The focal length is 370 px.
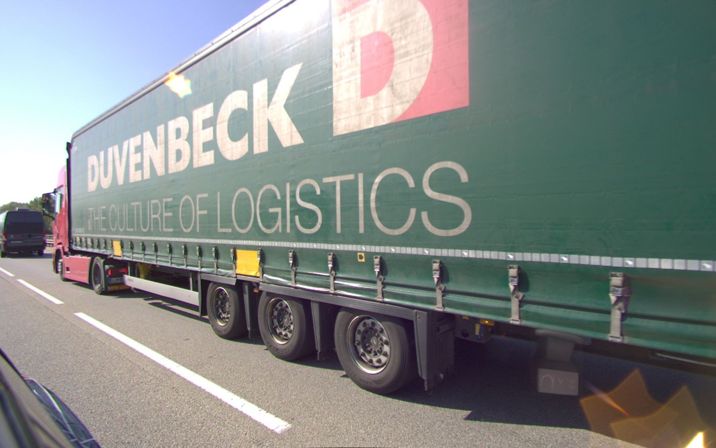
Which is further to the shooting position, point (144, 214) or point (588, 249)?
point (144, 214)

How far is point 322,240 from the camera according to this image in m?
3.58

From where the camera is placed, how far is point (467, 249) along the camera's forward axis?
260cm

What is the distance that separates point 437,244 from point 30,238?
90.9 feet

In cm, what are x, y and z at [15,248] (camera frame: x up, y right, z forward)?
(-143, -1958, 2162)

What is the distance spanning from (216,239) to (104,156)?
5.06m

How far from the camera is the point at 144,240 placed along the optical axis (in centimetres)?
683

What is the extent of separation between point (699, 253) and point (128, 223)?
801 cm

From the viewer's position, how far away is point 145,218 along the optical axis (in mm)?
6663

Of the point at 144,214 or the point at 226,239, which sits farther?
the point at 144,214

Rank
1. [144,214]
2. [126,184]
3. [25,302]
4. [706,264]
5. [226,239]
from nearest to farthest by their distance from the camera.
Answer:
[706,264], [226,239], [144,214], [126,184], [25,302]

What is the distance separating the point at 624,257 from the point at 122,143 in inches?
328

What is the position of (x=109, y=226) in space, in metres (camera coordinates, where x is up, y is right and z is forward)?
(-0.07, -5.12, 7.85)

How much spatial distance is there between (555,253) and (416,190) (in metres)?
1.10

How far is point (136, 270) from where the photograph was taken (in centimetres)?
857

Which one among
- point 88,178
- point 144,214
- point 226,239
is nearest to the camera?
point 226,239

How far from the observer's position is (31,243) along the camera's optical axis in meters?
22.2

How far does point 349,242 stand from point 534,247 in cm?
153

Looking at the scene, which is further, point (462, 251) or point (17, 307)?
point (17, 307)

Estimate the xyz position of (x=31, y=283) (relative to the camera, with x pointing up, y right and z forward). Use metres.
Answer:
(-1.74, -9.48, 10.97)

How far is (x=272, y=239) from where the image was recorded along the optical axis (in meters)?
4.27

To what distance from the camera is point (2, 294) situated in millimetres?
8977

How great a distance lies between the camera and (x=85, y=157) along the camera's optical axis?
9.15 m
